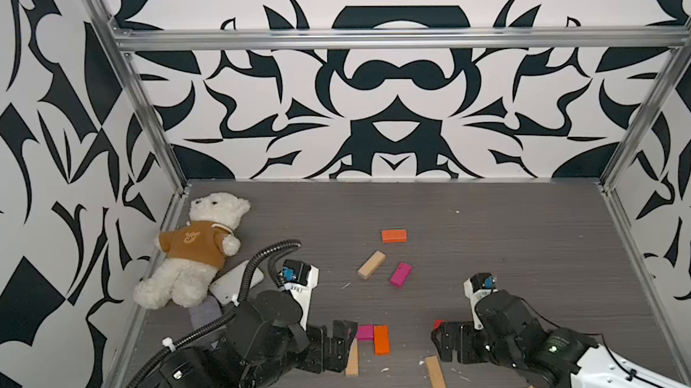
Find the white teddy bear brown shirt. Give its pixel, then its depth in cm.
(193, 250), 99.7 cm
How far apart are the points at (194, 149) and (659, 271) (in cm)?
120.3
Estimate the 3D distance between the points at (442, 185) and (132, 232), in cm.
78.8
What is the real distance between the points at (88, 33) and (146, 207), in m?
0.40
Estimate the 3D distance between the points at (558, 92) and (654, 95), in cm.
21.2
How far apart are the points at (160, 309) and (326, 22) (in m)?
0.69
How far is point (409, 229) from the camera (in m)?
1.11
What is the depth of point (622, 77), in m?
1.04
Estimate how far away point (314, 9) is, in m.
0.92
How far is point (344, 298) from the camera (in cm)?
102.1
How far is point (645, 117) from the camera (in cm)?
109.9
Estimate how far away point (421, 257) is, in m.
1.10
